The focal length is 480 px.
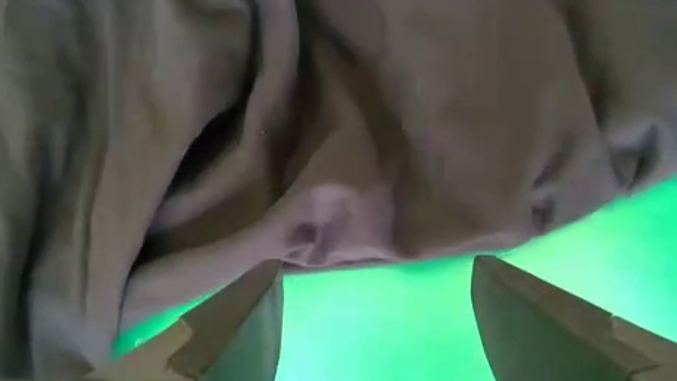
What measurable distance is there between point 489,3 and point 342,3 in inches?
2.61

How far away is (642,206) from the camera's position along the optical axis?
0.618ft

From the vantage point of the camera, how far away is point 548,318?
75 millimetres

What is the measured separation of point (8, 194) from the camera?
0.226 m

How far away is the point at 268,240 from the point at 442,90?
0.315 ft

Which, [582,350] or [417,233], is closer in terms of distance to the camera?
[582,350]

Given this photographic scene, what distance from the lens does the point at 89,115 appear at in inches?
9.44

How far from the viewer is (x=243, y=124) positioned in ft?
0.703

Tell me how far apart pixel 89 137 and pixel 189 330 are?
0.203 meters

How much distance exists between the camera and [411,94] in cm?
20.6

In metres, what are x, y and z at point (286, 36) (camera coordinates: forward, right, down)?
(0.218, -0.024, -0.070)

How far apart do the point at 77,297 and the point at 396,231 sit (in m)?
0.147

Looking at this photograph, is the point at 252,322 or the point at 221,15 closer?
the point at 252,322

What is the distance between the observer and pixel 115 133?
0.752ft

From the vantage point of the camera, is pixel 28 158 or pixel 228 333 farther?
pixel 28 158

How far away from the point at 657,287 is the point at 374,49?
0.149m

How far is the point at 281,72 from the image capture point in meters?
0.214

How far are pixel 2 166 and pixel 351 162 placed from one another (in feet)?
0.575

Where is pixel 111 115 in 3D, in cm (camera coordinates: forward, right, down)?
(23.4, -11.2, -3.7)

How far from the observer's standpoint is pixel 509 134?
0.628ft

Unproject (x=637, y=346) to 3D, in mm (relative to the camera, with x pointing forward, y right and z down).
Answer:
(64, 41, 21)
